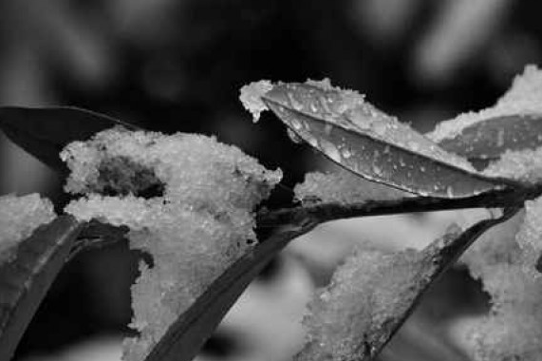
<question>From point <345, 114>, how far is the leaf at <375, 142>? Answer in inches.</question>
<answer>0.4 in</answer>
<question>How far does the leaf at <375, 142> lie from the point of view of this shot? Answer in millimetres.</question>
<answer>300 mm</answer>
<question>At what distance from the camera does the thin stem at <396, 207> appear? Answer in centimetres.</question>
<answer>30.6 cm</answer>
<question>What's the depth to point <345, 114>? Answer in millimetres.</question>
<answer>304 mm</answer>
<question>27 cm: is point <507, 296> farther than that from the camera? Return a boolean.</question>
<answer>true</answer>
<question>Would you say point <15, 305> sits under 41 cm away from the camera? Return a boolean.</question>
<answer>true</answer>
